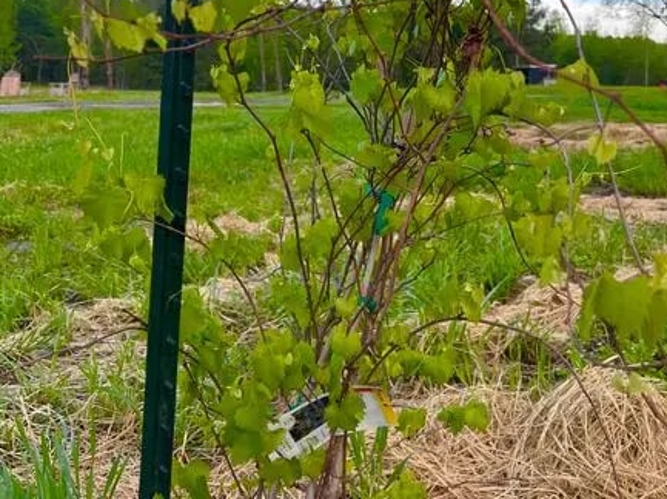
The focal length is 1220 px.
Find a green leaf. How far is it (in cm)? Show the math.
Position in the image: (624, 304)
Endpoints: (610, 274), (630, 338)
Size in pixels = √((630 - 610)² + (338 - 274)²) = 67 px
True size ≈ 6.6 cm
Depth = focal length × true size / size in pixels = 1220 × 6.6 / 67 = 120.2 cm
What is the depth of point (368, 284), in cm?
169.6
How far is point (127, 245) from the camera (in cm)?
163.2
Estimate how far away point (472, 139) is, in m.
1.646
